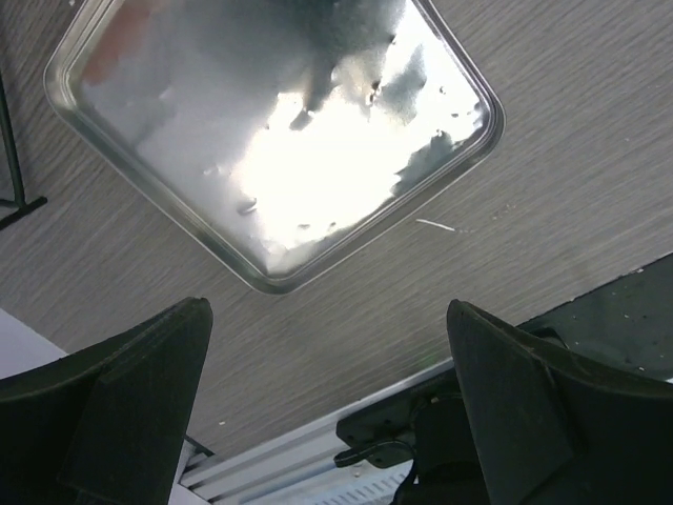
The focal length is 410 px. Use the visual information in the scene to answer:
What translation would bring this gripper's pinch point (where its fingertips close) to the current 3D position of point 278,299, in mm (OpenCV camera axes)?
(-39, 14, 146)

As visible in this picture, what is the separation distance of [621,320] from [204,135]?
290mm

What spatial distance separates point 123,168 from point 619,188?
28.5 centimetres

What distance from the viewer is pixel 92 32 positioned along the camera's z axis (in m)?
0.210

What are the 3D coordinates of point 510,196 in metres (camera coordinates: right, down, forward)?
(0.099, -0.034, 0.236)

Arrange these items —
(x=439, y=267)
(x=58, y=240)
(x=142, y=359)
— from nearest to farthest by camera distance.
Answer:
(x=142, y=359) → (x=439, y=267) → (x=58, y=240)

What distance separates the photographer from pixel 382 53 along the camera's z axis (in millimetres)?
202

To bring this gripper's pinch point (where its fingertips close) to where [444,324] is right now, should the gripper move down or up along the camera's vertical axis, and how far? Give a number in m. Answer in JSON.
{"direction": "down", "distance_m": 0.031}

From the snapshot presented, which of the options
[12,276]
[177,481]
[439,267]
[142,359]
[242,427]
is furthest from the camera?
[177,481]

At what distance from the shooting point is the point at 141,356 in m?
0.095

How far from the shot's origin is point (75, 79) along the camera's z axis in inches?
8.84

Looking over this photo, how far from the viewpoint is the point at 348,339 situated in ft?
1.012

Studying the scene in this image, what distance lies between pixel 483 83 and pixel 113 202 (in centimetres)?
23.2

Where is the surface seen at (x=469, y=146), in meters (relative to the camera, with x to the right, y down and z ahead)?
(0.071, -0.058, 0.222)

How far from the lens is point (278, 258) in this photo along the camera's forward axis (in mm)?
275

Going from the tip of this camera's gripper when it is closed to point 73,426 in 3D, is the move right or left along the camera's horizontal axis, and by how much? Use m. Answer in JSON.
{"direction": "left", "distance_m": 0.042}

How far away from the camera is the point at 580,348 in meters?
0.288

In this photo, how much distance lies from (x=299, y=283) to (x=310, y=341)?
0.058 metres

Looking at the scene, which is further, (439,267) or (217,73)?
(439,267)

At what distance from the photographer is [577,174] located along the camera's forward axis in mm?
225

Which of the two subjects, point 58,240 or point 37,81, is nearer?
point 37,81

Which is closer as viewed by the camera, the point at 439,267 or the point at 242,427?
the point at 439,267

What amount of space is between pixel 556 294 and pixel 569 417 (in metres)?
0.219

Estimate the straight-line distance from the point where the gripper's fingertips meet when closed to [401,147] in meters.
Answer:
0.116

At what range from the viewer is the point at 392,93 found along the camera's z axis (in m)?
0.211

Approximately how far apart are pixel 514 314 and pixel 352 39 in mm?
201

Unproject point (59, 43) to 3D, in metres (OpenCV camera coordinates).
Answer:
(-0.145, -0.110, 0.213)
